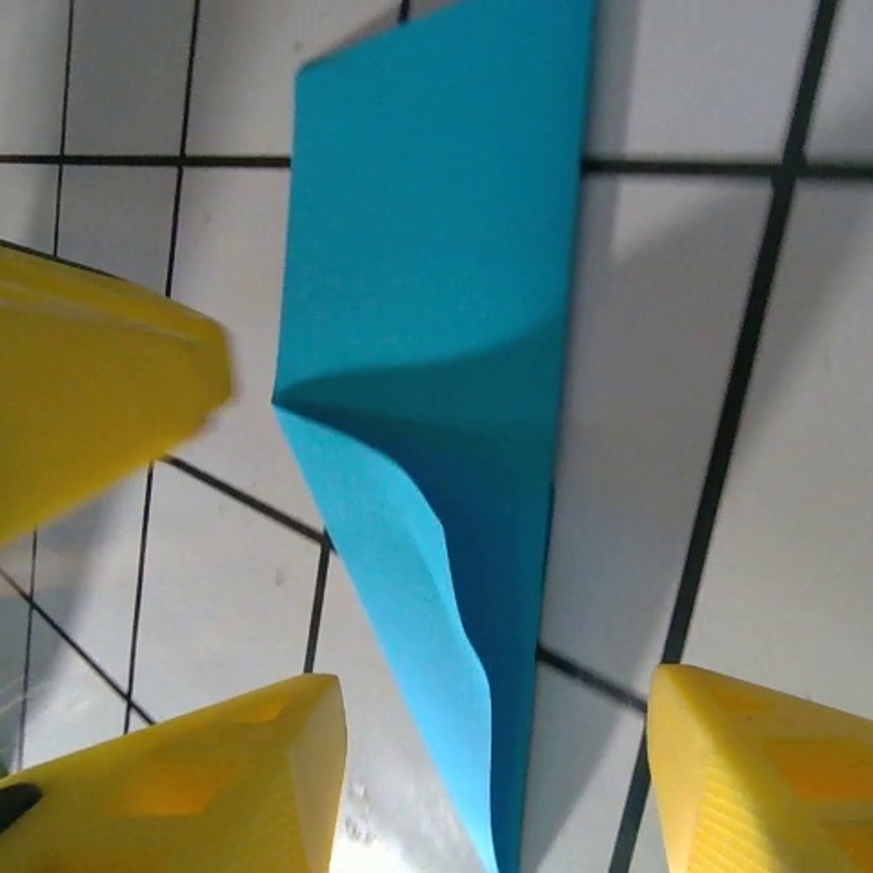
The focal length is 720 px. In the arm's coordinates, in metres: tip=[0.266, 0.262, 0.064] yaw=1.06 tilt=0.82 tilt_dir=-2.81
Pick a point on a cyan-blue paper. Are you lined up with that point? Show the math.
Cyan-blue paper: pixel (437, 137)
Where the gripper would land if lowered vertically: (670, 634)
Gap right in the image ≈ -0.051 m
Gap up in the image ≈ 0.109 m
Image right, in the arm's axes = (cos(yaw), sin(yaw)) = (cos(1.06), sin(1.06)) = (0.489, 0.872)
Image up, in the arm's axes = (-sin(yaw), cos(yaw)) = (-0.872, 0.489)
Move = gap right × image right + gap up × image up = -0.051 × (0.489, 0.872) + 0.109 × (-0.872, 0.489) = (-0.120, 0.009) m
Target = tip + move = (0.266, 0.262) + (-0.120, 0.009) = (0.146, 0.271) m
Distance to move = √((-0.120)² + 0.009²) = 0.120 m
Lined up (within 0.02 m)? 0.120 ≥ 0.02, so no
